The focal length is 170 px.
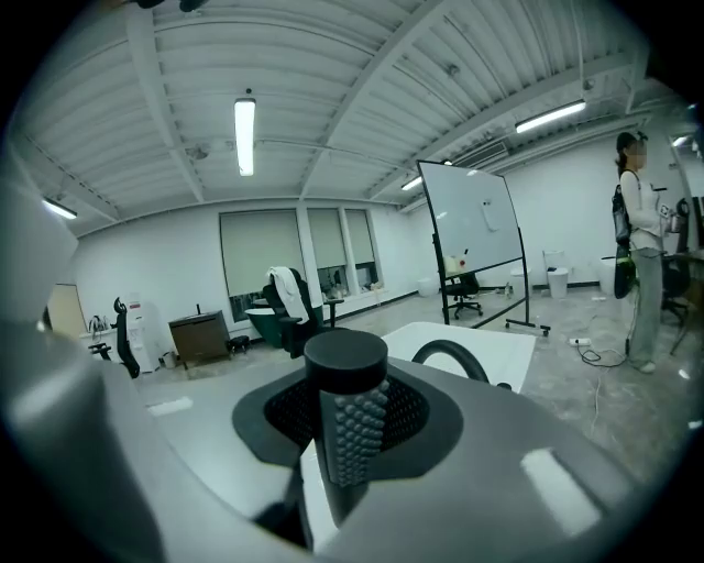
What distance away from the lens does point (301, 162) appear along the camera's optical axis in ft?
7.645

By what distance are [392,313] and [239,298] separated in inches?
119.37

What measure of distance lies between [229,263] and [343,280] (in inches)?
95.90

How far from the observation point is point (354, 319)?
11.305ft

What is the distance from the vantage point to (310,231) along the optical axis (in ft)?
11.440

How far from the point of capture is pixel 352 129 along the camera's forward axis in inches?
71.70

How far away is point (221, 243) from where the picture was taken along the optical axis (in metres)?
2.654

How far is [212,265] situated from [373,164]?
349.9 cm

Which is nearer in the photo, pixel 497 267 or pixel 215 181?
pixel 215 181

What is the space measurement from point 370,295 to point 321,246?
1600 mm

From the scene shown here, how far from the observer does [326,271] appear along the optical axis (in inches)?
144.36

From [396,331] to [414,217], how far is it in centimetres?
446.4

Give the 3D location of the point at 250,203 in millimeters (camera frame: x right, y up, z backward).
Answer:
(-2038, 1431, -2890)

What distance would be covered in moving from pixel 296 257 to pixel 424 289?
3151mm

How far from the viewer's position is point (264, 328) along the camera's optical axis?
7.646 ft

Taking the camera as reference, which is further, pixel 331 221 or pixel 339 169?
pixel 331 221

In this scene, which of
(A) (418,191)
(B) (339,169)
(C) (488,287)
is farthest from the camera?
(A) (418,191)

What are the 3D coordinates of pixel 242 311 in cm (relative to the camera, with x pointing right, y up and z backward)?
(-209.3, -69.7, -281.8)

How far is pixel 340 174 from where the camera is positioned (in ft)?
9.522

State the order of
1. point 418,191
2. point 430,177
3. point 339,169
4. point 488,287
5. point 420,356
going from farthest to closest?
point 418,191 > point 488,287 > point 339,169 > point 430,177 > point 420,356

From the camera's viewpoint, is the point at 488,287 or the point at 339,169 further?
the point at 488,287

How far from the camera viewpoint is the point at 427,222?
4296 millimetres

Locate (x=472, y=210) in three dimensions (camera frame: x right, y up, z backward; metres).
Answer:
(0.961, 0.518, -1.114)
